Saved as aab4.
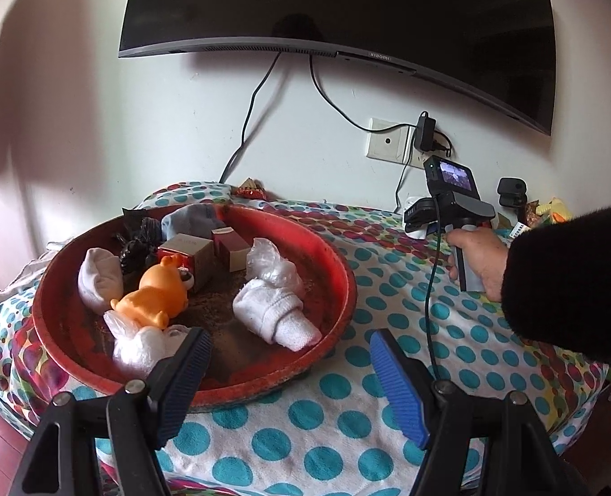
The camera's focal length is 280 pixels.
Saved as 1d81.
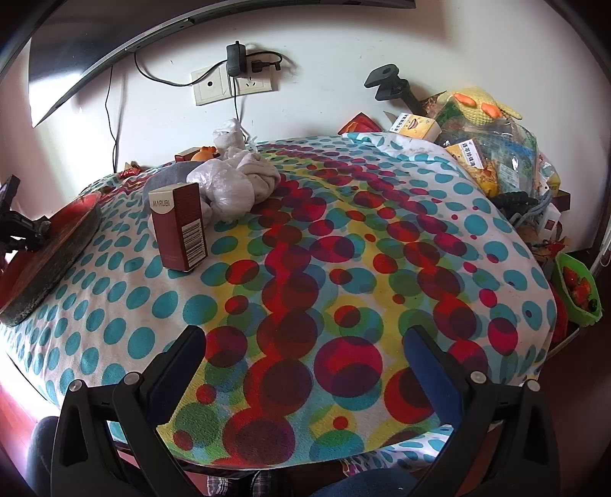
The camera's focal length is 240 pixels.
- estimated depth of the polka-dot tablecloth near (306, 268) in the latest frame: 16 centimeters
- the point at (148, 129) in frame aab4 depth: 51 centimeters
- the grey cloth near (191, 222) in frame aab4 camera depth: 33 centimeters
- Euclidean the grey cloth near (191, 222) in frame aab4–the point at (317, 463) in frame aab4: 30 centimeters
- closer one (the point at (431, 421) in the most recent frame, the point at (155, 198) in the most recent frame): the point at (431, 421) in the most recent frame
